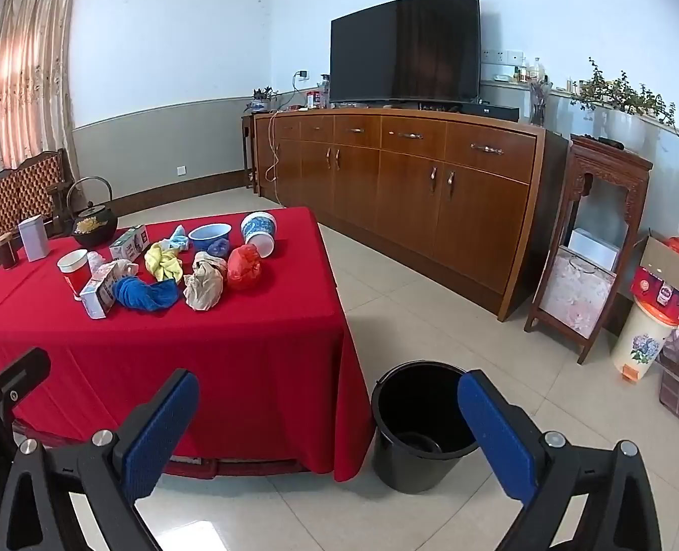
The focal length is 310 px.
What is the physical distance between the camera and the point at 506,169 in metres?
0.955

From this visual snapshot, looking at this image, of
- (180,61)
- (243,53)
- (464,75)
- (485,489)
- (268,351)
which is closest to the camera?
(268,351)

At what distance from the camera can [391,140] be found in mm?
1348

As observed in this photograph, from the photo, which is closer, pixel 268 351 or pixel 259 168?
pixel 268 351

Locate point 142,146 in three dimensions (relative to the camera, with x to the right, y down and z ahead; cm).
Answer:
(-182.6, -122.7, 227.4)

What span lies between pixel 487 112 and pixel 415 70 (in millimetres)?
605

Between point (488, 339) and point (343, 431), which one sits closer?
point (343, 431)

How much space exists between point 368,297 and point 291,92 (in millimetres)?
2246

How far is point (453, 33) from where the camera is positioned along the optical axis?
110.1 cm

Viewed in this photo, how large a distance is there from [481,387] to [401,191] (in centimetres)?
140.5

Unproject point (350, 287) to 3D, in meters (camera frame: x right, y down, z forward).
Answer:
(0.049, 0.052, 1.366)

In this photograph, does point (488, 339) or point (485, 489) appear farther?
point (488, 339)

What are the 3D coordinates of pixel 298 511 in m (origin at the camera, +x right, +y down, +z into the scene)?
(-0.083, 0.510, 0.521)

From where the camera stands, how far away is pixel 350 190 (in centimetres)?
170.0

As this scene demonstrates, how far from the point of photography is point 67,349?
0.349 metres

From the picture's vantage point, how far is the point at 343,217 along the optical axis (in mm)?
1821

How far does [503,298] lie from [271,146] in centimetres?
201.1

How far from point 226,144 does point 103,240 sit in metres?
2.503

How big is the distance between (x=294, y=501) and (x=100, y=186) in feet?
9.852

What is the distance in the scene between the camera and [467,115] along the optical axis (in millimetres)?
996

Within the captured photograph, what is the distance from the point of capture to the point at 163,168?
250.4cm

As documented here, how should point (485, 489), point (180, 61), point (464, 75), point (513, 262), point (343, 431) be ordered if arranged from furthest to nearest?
point (180, 61), point (464, 75), point (513, 262), point (485, 489), point (343, 431)

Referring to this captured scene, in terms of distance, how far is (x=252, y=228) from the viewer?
0.557 metres
